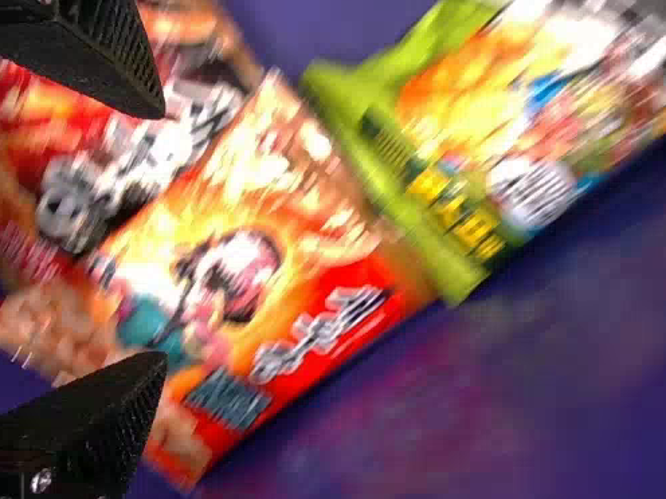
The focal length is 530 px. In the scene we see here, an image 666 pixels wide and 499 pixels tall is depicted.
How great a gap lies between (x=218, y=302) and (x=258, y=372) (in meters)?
0.06

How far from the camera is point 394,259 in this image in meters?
0.32

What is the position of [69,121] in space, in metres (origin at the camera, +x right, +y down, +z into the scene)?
(-0.151, -0.074, 0.309)

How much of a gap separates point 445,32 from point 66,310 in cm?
27.6

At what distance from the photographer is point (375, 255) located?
1.051 ft

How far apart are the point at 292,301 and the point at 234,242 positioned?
0.05m

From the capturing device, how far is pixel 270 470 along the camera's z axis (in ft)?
1.02

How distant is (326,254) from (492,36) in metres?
0.17

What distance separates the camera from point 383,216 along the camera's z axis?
319mm

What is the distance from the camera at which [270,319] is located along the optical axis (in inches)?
12.46

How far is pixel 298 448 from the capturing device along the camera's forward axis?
0.31 m

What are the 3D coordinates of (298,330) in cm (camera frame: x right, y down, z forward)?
(-2.0, 4.9, 32.4)

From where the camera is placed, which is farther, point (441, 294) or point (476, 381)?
point (441, 294)

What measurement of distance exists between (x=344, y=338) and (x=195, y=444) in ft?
0.39

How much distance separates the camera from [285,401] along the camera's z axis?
0.35 meters

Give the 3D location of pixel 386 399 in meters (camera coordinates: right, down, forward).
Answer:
(0.029, 0.081, 0.286)

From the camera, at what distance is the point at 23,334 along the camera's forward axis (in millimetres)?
311

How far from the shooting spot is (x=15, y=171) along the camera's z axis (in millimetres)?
320

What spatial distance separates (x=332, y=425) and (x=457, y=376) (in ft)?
0.28
